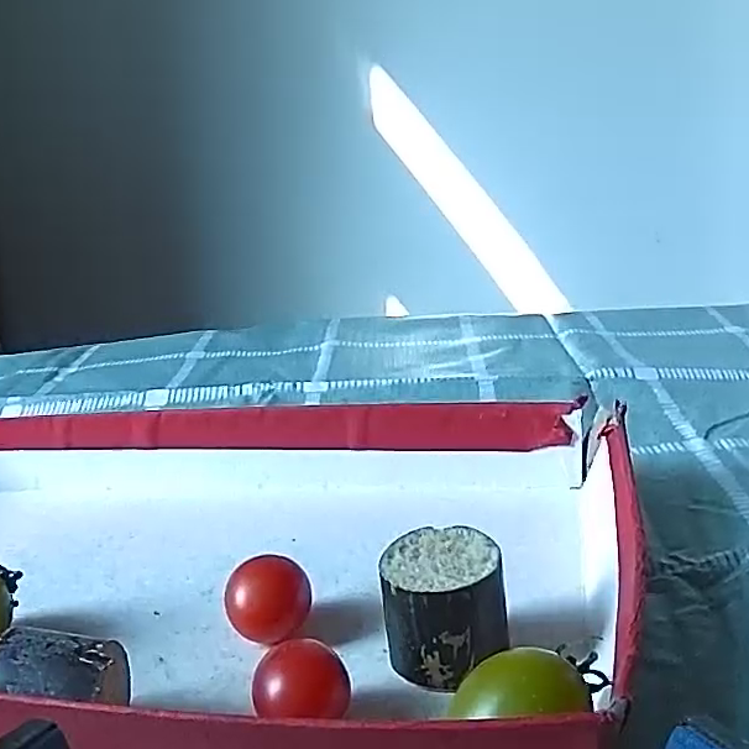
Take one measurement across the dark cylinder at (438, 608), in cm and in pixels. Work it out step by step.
Physical span ≈ 3.2 cm
Endpoints: (384, 614), (504, 602)
Span in pixels = √((504 − 384)² + (614 − 602)²) = 121 px
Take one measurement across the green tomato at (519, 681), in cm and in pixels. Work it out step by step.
Physical span ≈ 2.8 cm
Endpoints: (459, 686), (583, 677)
Span in pixels = √((583 − 459)² + (686 − 677)²) = 124 px
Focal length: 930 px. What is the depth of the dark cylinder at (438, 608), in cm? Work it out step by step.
Distance = focal length × physical span / span in pixels = 930 × 3.2 / 121 = 24.6 cm
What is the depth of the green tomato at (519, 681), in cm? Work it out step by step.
Distance = focal length × physical span / span in pixels = 930 × 2.8 / 124 = 21.0 cm
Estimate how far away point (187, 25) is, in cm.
107.7
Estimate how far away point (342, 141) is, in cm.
109.0
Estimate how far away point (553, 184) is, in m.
1.033
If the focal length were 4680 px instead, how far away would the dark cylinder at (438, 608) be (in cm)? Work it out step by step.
Distance = focal length × physical span / span in pixels = 4680 × 3.2 / 121 = 123.8 cm
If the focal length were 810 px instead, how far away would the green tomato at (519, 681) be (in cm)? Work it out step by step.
Distance = focal length × physical span / span in pixels = 810 × 2.8 / 124 = 18.3 cm
